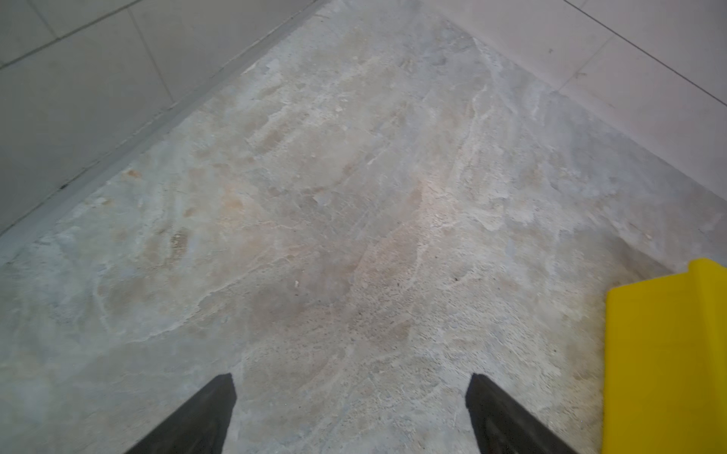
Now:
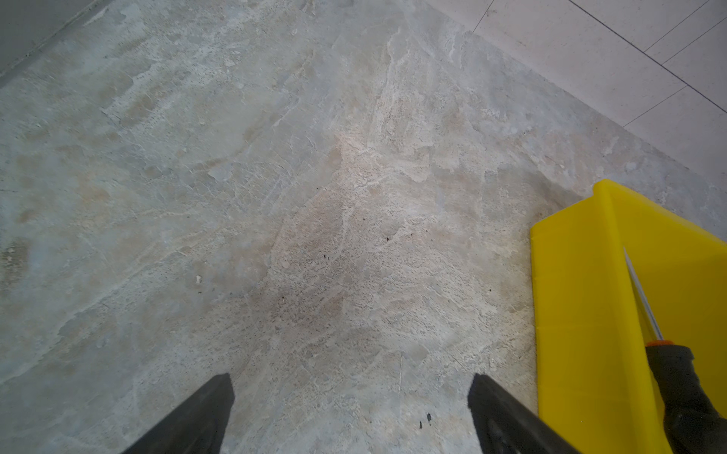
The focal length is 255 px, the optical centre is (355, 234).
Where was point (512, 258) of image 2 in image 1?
[582, 323]
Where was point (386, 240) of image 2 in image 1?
[455, 280]
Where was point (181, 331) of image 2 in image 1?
[280, 324]
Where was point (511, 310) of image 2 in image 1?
[577, 377]
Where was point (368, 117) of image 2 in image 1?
[449, 165]
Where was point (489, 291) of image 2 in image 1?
[553, 351]
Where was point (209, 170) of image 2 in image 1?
[314, 195]
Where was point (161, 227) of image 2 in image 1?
[275, 236]
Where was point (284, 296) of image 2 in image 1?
[361, 313]
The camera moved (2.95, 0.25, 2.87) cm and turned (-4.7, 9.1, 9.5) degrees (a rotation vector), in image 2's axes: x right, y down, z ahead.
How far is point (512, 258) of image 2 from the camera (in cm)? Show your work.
Same point in image 1: (582, 323)
Lens distortion: small
Corrected for the turn = (582, 323) rotated by (4.7, -9.1, -9.5) degrees = (523, 261)
Parallax in x = 523 − 512 = 11 px
Pixels from centre = 523 − 355 = 168 px
Depth = (focal length × move right − pixels from centre × move ahead) ÷ parallax = (255 × 2.95 − 168 × 2.87) ÷ 11 = (752.25 − 482.16) ÷ 11 = 270.09 ÷ 11 = 24.6 cm
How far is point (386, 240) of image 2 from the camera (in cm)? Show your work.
Same point in image 1: (455, 280)
Lens distortion: small
Corrected for the turn = (455, 280) rotated by (4.7, -9.1, -9.5) degrees = (414, 244)
Parallax in x = 414 − 386 = 28 px
Pixels from centre = 414 − 355 = 59 px
Depth = (focal length × move right − pixels from centre × move ahead) ÷ parallax = (255 × 2.95 − 59 × 2.87) ÷ 28 = (752.25 − 169.33) ÷ 28 = 582.92 ÷ 28 = 20.8 cm
